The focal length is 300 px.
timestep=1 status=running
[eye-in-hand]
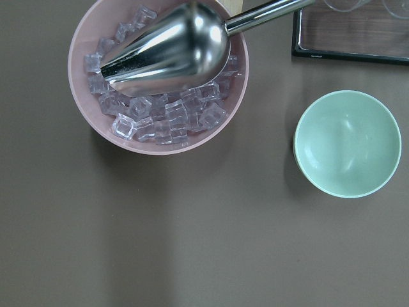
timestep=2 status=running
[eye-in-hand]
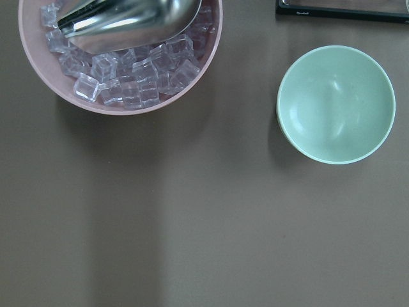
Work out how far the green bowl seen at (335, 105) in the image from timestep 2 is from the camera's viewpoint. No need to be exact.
38 cm

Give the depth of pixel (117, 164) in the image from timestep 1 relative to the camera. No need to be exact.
41 cm

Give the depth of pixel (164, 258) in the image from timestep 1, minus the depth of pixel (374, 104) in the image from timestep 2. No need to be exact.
5 cm

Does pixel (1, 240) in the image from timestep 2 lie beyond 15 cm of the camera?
yes

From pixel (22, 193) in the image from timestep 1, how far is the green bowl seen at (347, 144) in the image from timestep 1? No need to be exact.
45 cm

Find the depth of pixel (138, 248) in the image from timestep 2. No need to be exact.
37 cm

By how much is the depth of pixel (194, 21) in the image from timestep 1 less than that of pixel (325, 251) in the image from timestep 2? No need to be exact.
8 cm

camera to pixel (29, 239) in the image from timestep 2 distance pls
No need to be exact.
37 cm

